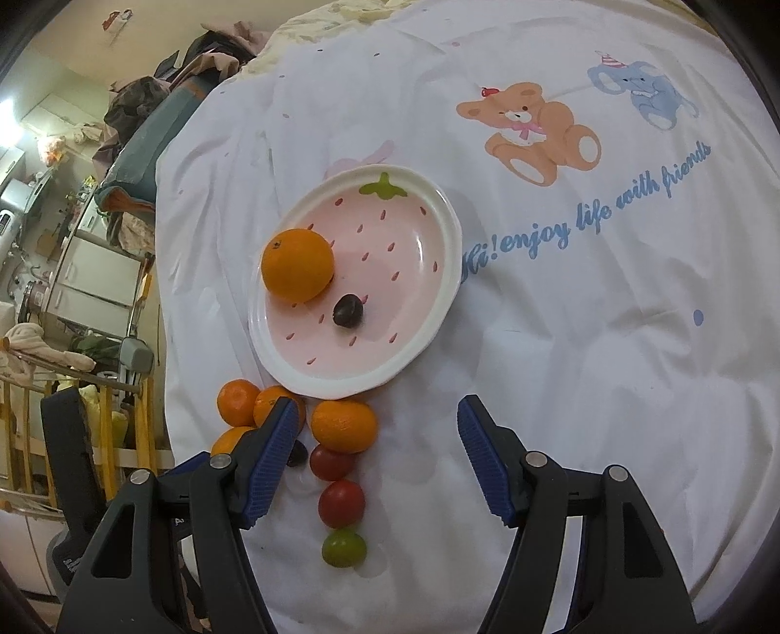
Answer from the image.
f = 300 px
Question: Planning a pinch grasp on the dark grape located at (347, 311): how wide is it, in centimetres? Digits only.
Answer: 2.3

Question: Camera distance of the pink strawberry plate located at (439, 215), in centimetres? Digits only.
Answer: 20.3

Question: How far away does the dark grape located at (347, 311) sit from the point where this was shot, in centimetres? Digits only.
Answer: 22.2

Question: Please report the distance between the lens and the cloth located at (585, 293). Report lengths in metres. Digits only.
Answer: 0.155

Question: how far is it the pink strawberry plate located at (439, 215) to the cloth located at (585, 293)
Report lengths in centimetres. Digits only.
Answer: 11.4

